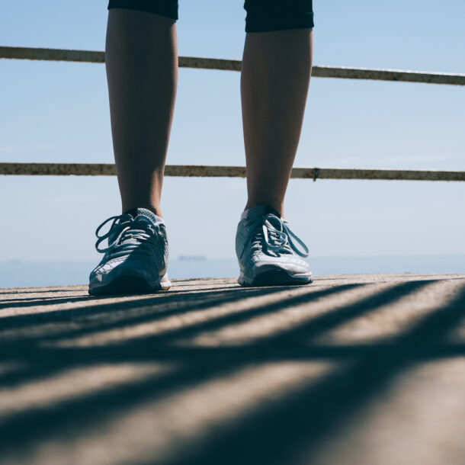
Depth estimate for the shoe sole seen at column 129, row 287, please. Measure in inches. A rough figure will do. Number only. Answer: 45
